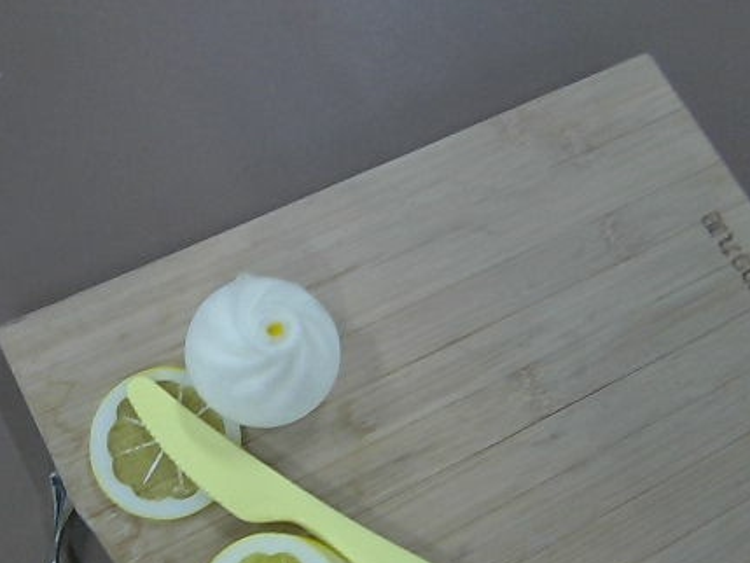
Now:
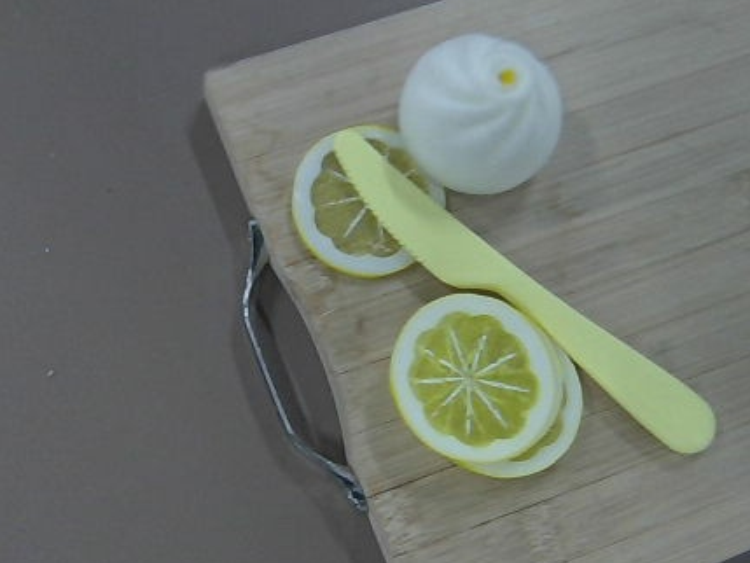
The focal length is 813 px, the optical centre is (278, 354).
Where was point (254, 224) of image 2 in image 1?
[55, 477]
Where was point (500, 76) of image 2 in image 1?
[269, 329]
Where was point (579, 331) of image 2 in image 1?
[376, 552]
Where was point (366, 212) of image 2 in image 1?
[163, 456]
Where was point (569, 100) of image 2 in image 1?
[355, 317]
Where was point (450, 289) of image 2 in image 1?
[248, 526]
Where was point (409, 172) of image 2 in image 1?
[202, 410]
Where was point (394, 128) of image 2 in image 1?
[184, 369]
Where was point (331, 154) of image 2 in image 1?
[125, 401]
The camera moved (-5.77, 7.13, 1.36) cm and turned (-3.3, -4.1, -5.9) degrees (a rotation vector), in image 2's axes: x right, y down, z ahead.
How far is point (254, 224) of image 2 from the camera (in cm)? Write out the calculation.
In image 1: (55, 477)
Lens distortion: small
Corrected for the turn = (55, 477) rotated by (3.3, 4.1, 5.9) degrees = (109, 408)
Parallax in y = 408 - 224 = 184 px
Pixels from centre = 408 - 354 = 54 px
Depth = (focal length × move down - pixels from centre × move ahead) / parallax = (813 × 7.13 - 54 × 1.36) / 184 = (5796.69 - 73.44) / 184 = 5723.25 / 184 = 31.1 cm
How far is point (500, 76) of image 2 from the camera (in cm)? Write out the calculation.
In image 1: (269, 329)
Lens distortion: small
Corrected for the turn = (269, 329) rotated by (3.3, 4.1, 5.9) degrees = (332, 284)
Parallax in y = 284 - 76 = 208 px
Pixels from centre = 284 - 354 = -70 px
Depth = (focal length × move down - pixels from centre × move ahead) / parallax = (813 × 7.13 - (-70) × 1.36) / 208 = (5796.69 - (-95.2)) / 208 = 5891.89 / 208 = 28.3 cm
